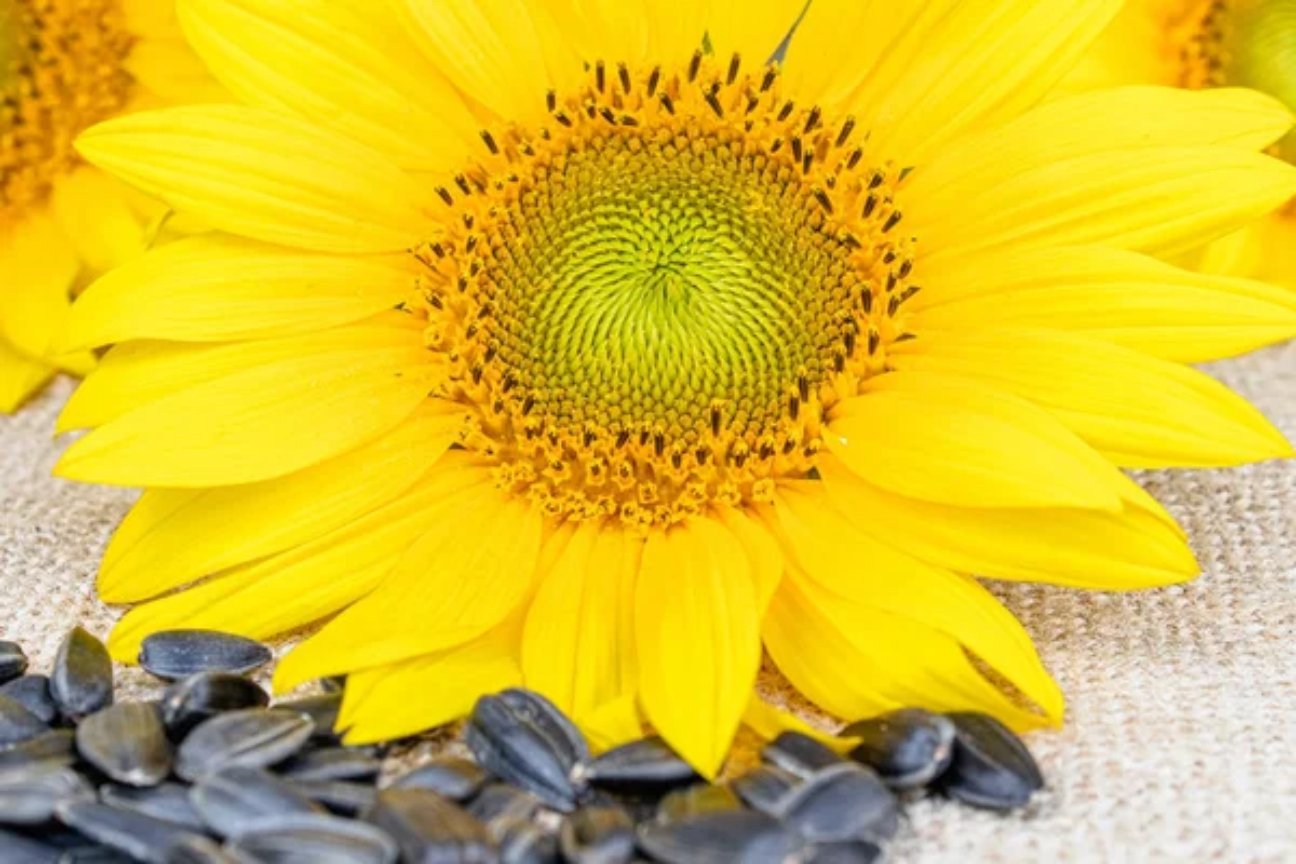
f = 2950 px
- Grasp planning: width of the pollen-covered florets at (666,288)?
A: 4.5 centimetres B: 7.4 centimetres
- A
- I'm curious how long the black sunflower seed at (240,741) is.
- 1.1 centimetres.
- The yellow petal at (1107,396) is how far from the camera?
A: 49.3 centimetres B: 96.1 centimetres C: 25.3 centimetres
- C
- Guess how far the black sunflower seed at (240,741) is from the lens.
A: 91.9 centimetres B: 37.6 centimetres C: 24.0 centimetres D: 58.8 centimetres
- C
